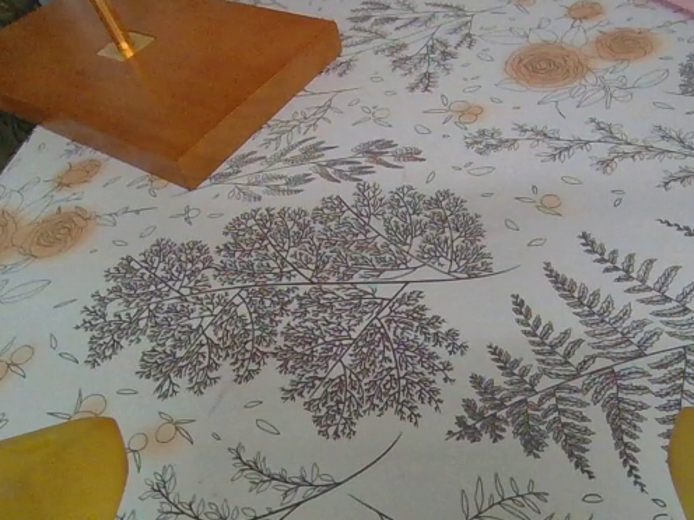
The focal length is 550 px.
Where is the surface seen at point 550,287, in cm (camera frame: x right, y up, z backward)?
(7.0, -0.9, -18.3)

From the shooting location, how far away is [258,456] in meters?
0.167

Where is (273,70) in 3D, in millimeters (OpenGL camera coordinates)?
(-36, 93, -267)

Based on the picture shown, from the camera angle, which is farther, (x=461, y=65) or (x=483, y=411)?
(x=461, y=65)

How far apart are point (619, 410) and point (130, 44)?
29.9cm

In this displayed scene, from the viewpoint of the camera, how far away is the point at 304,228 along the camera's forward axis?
0.222 metres

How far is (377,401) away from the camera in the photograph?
170mm

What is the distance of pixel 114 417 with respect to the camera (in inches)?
7.31

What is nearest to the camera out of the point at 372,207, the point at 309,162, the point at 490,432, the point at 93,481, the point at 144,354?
the point at 93,481

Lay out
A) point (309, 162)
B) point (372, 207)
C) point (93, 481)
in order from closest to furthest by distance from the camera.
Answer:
point (93, 481)
point (372, 207)
point (309, 162)

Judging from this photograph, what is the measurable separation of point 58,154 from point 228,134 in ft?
0.325

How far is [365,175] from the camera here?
23.4 cm

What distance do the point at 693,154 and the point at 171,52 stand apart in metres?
0.260

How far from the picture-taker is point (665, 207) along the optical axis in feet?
0.634

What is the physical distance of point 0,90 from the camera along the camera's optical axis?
0.304 m

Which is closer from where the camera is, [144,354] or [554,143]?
[144,354]

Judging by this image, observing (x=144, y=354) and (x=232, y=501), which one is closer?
(x=232, y=501)

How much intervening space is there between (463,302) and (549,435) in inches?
2.02

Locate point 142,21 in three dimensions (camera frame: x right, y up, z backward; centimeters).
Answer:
(-12.1, 14.2, -32.6)

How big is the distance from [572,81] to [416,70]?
78mm

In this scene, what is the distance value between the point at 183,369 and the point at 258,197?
81 mm

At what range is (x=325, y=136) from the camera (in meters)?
0.256

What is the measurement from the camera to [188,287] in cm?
21.4
